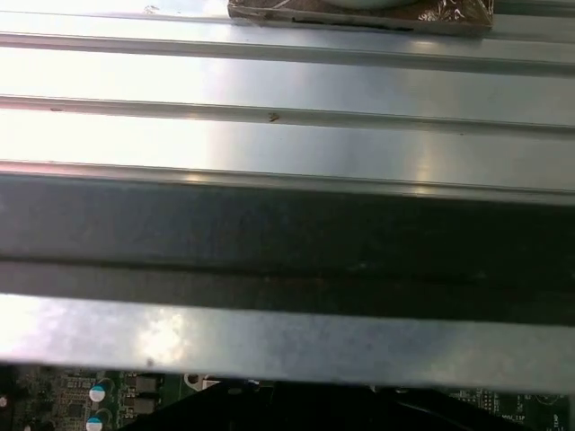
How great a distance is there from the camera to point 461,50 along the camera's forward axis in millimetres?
218

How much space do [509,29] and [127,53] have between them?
0.787ft

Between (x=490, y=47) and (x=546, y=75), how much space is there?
3.9 cm

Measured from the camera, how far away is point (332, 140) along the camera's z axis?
21.5 cm

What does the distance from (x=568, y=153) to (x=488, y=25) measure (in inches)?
3.58

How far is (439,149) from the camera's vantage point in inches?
8.42

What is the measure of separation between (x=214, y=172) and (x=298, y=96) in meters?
0.069

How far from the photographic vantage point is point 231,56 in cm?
22.1

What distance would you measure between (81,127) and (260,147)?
0.360ft

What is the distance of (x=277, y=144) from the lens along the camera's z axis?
215 millimetres

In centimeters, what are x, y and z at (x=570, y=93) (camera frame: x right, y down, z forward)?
(17.6, -7.7, 21.7)

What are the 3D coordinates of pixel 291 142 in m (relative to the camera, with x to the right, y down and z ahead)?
(0.004, -0.046, 0.215)

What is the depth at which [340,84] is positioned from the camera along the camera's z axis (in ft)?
0.711

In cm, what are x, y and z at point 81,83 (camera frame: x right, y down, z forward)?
(-12.4, -8.3, 21.5)

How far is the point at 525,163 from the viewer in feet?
0.695

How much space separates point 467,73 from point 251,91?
0.134 meters

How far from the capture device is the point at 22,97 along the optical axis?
0.695ft

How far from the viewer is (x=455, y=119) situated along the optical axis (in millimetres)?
214
